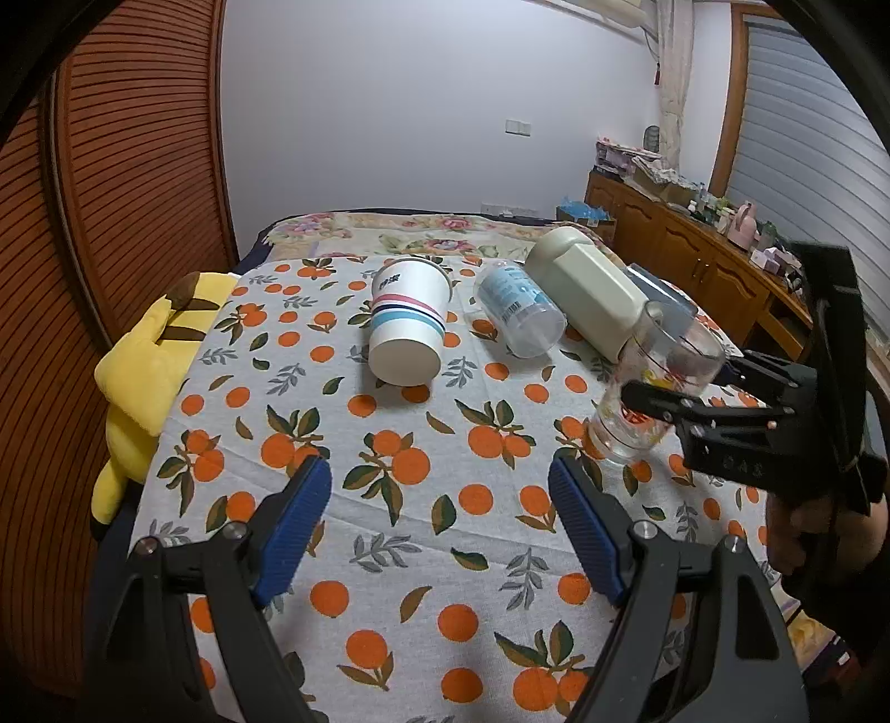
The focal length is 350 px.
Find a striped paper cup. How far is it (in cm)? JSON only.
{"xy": [409, 328], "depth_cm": 23.1}
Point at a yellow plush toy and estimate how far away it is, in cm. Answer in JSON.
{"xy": [145, 379], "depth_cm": 30.8}
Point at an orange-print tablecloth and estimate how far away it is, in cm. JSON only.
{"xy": [422, 500], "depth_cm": 18.8}
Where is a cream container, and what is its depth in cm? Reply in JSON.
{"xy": [589, 290], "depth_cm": 28.8}
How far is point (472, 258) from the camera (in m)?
0.430
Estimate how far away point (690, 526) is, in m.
0.177
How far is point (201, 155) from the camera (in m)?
0.687
